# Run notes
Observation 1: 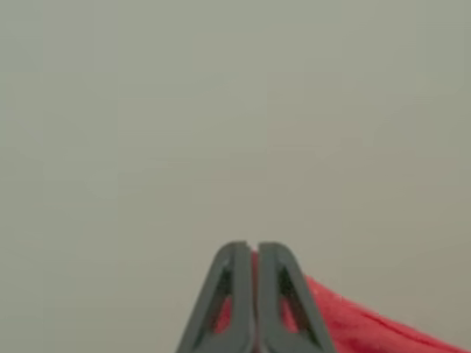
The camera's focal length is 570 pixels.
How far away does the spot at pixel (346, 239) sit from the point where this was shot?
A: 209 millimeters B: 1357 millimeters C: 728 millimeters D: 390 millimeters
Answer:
D
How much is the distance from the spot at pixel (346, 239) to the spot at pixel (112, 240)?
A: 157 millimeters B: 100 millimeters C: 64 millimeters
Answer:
A
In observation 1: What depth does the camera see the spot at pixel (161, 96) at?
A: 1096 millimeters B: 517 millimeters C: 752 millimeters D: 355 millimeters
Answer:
D
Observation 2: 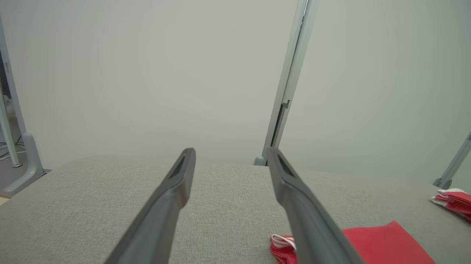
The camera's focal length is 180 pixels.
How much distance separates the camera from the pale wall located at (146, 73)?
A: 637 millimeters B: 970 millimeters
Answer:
A
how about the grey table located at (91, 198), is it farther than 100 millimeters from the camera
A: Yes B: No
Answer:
A
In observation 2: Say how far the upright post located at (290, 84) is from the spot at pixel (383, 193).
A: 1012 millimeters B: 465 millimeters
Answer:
B
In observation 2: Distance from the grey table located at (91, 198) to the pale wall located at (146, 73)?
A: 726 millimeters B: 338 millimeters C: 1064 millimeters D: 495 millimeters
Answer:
D
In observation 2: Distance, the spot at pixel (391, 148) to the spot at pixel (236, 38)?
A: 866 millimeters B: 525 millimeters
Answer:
A
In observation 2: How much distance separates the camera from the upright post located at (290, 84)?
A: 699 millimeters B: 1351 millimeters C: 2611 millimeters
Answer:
A
